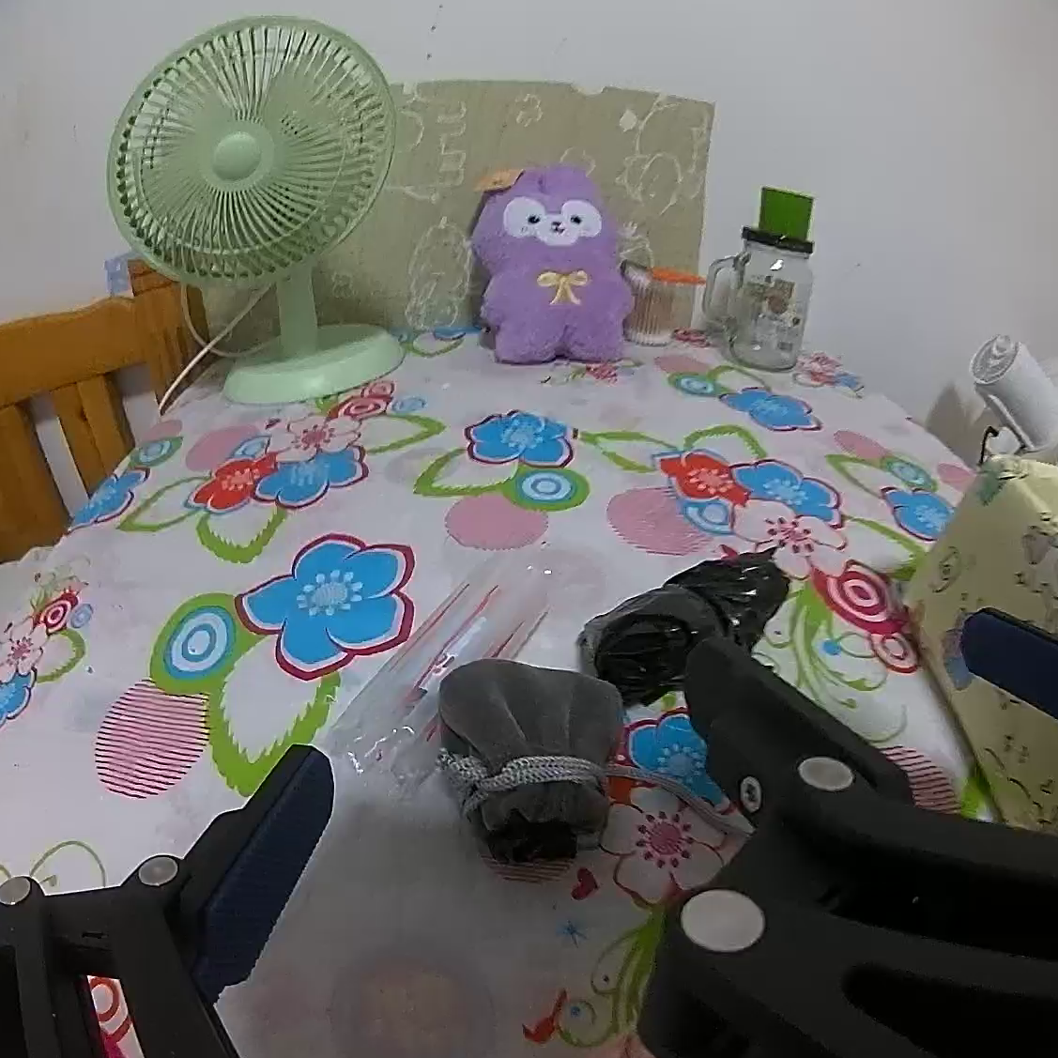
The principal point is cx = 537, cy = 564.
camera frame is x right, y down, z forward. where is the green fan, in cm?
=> -19.5, -27.8, 26.9
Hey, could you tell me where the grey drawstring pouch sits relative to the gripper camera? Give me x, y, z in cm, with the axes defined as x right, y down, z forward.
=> -0.4, 4.5, 15.6
